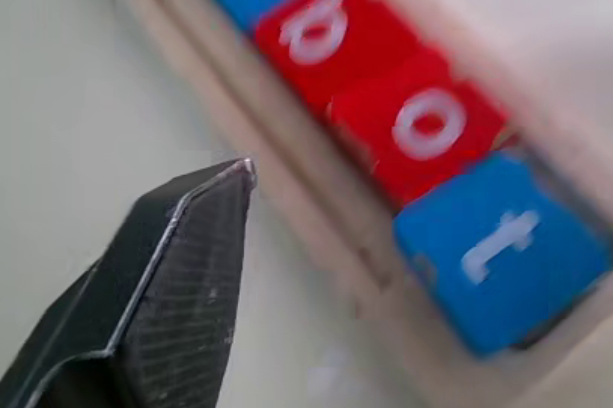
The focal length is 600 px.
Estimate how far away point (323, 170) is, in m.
0.13
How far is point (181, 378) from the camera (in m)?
0.07
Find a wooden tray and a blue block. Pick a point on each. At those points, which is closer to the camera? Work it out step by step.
Wooden tray: pixel (321, 194), depth ≈ 13.0 cm
Blue block: pixel (499, 252), depth ≈ 10.8 cm
Compare the depths: 10.8 < 13.0
Closer to the camera: blue block
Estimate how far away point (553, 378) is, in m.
0.11
